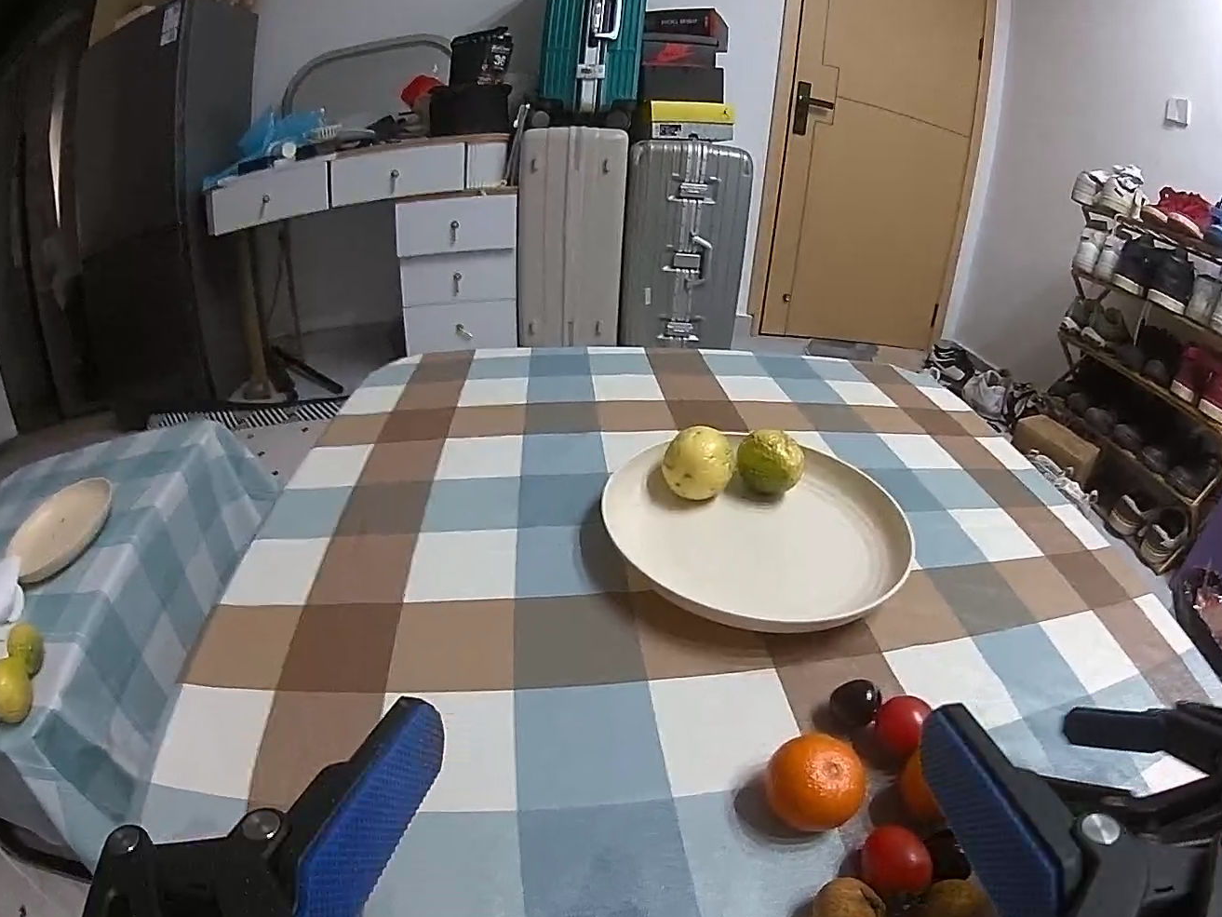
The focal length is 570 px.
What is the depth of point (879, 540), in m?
0.42
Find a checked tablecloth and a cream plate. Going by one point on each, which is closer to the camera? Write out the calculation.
Checked tablecloth: pixel (546, 625), depth ~ 33.9 cm
Cream plate: pixel (770, 569), depth ~ 39.5 cm
Comparison: 33.9 < 39.5
Closer: checked tablecloth
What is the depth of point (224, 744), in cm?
23.4
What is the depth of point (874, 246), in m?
2.37
